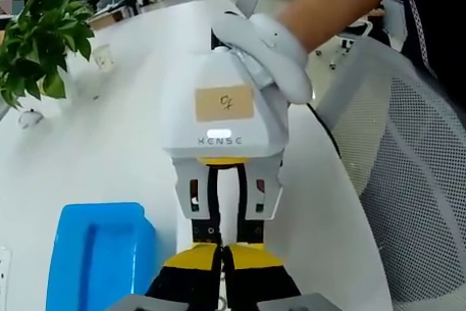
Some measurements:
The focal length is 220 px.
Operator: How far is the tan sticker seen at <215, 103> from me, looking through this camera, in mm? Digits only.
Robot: 91
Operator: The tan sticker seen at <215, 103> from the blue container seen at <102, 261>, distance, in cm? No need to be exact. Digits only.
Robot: 25
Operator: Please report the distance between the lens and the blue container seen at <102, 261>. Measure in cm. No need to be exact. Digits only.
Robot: 21
